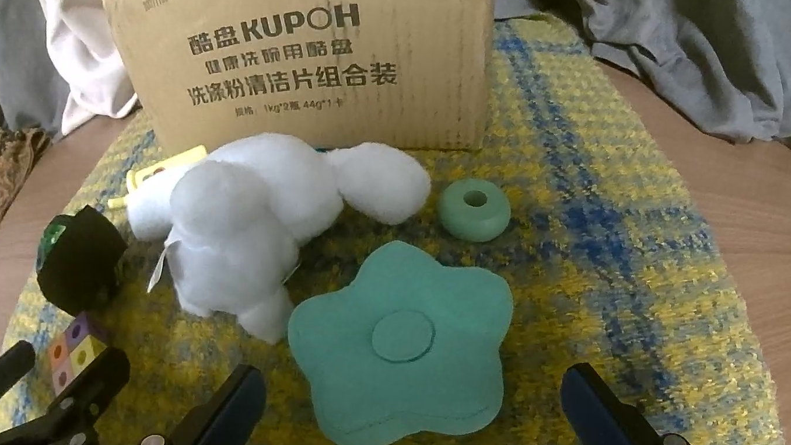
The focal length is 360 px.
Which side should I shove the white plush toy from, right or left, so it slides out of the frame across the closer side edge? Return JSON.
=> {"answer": "right"}
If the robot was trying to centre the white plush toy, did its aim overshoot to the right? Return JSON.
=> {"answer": "yes"}
